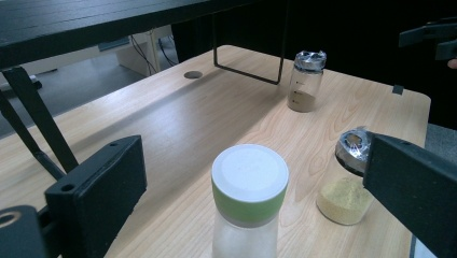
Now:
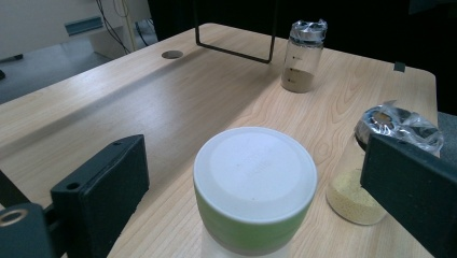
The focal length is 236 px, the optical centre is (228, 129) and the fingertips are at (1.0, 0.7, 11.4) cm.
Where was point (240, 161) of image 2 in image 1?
[240, 165]
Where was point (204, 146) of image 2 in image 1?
[219, 156]
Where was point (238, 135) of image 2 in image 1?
[242, 149]
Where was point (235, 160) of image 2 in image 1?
[237, 165]
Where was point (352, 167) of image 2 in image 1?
[338, 177]
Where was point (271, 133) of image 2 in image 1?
[263, 149]
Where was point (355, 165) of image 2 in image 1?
[340, 175]
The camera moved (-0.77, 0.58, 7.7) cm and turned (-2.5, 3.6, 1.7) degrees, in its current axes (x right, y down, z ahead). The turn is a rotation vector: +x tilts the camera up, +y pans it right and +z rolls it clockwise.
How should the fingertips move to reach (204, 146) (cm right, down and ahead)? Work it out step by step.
In image 1: (219, 156)
Lens distortion: small
Without the rotation = (219, 156) rotated by (2.5, -3.6, -1.7) degrees = (205, 146)
Parallax in x = 205 - 204 = 1 px, too small to triangulate
Depth by eye ~ 14.3 cm
Right of the camera = (x - centre x) * depth / focal length = (204 - 228) * 14.3 / 236 = -1.5 cm
Down from the camera = (y - centre y) * depth / focal length = (146 - 129) * 14.3 / 236 = 1.0 cm
Offset = (right, down, depth) - fingertips = (-1.5, 1.0, 14.3) - (1.0, 0.7, 11.4) = (-2.5, 0.3, 2.9) cm
Between the fingers? no
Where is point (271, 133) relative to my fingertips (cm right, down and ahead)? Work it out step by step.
In image 1: (263, 149)
Lens distortion: small
Without the rotation = (263, 149) rotated by (2.5, -3.6, -1.7) degrees = (248, 138)
Parallax in x = 248 - 271 = -23 px
Pixels from centre = 248 - 228 = 20 px
Depth = (focal length * move right - pixels from centre * move ahead) / parallax = (236 * (-0.77) - 20 * 7.7) / (-23) = (-181.72 - 154) / (-23) = -335.72 / (-23) = 14.6 cm
Right of the camera = (x - centre x) * depth / focal length = (271 - 228) * 14.6 / 236 = 2.7 cm
Down from the camera = (y - centre y) * depth / focal length = (133 - 129) * 14.6 / 236 = 0.2 cm
Offset = (right, down, depth) - fingertips = (2.7, 0.2, 14.6) - (1.0, 0.7, 11.4) = (1.7, -0.5, 3.2) cm
Between the fingers? no
